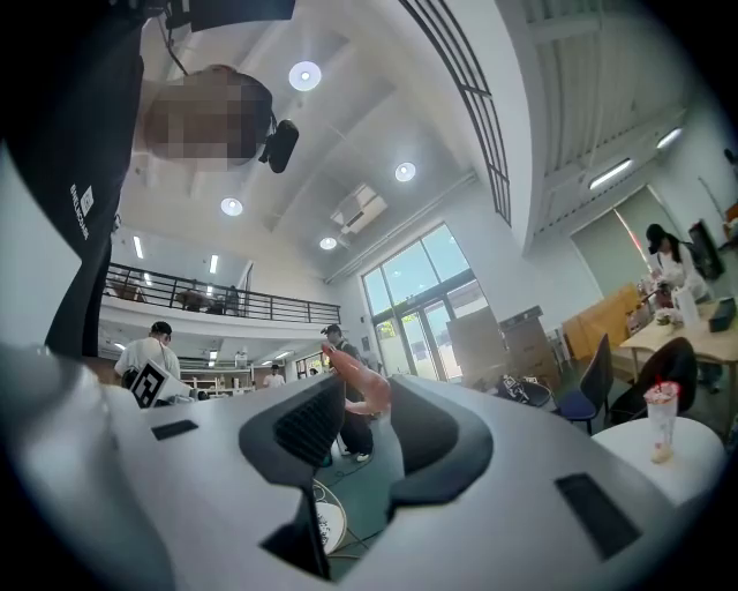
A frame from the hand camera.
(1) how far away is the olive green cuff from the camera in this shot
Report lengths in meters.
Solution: I can't spot any olive green cuff.
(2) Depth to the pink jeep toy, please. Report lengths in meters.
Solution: I can't find the pink jeep toy in this picture.
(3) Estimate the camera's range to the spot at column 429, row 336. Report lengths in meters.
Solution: roughly 4.52 m
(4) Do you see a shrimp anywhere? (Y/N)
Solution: Y
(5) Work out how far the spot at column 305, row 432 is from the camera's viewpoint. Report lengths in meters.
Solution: roughly 0.06 m
